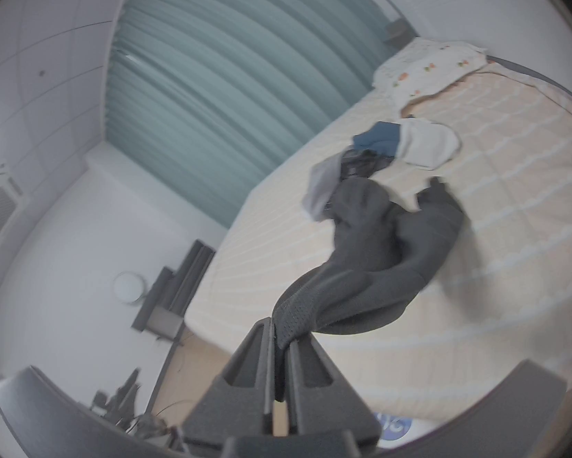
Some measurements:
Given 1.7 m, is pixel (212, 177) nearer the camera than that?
No
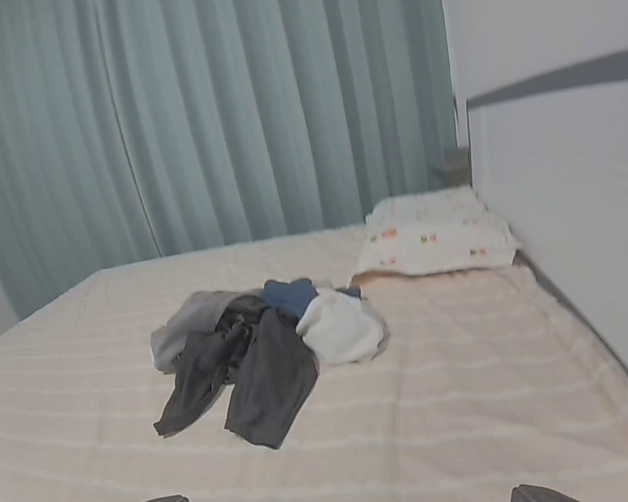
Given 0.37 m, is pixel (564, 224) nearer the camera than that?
No
